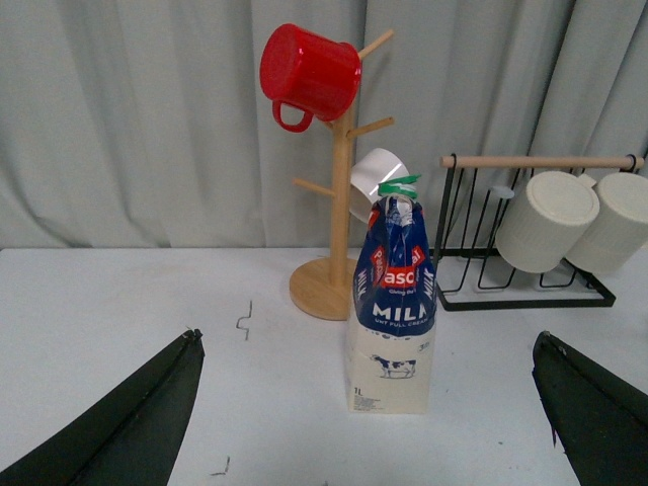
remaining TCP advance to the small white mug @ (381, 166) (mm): 378
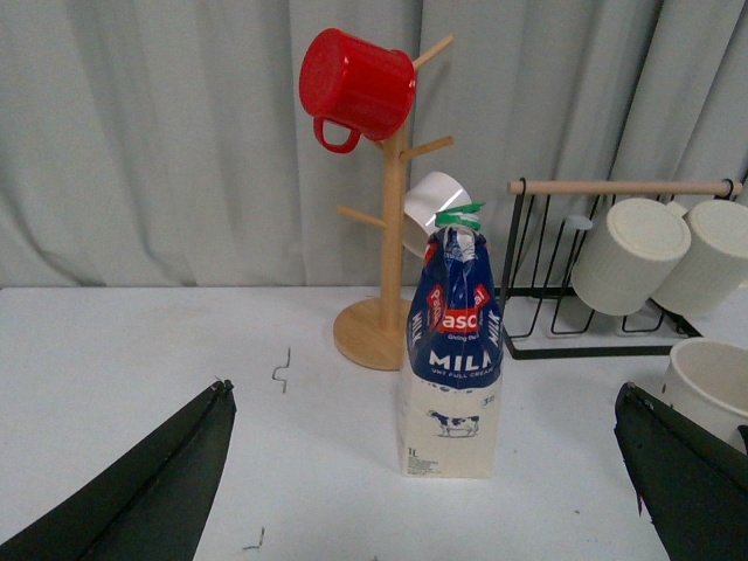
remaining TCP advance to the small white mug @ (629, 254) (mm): 295
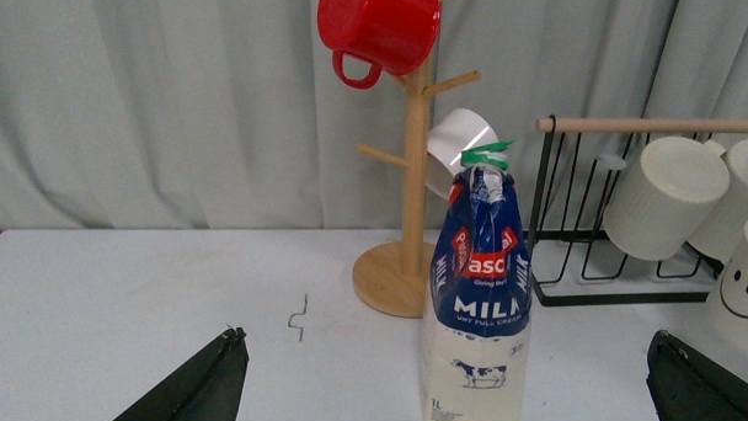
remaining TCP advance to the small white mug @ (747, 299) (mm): 188
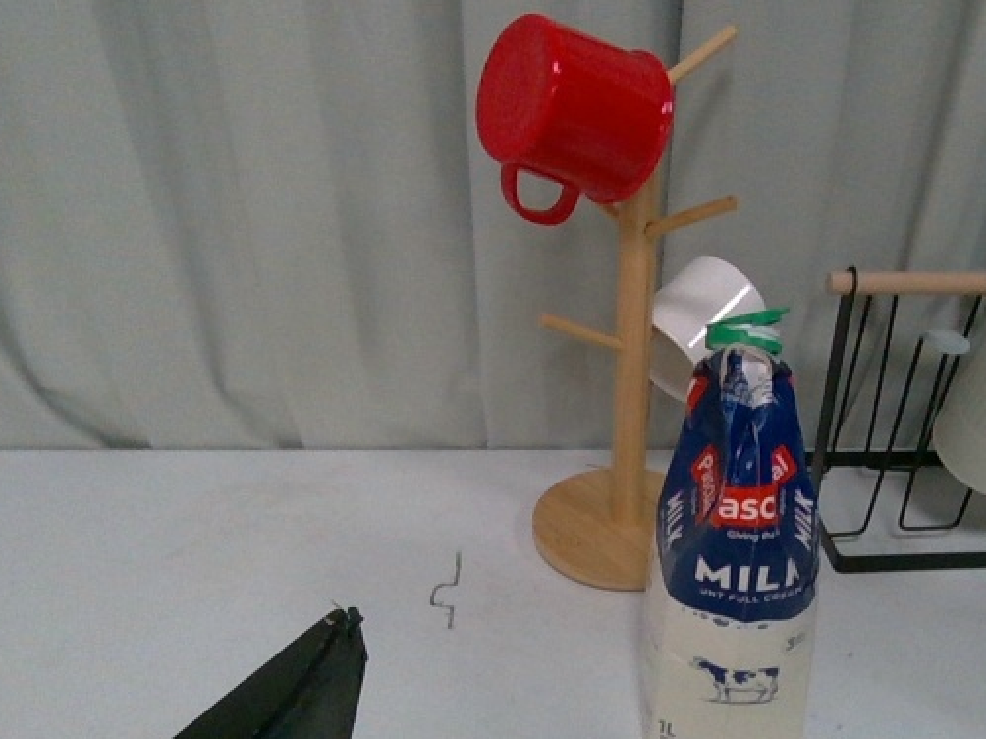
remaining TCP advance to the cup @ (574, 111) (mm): 289
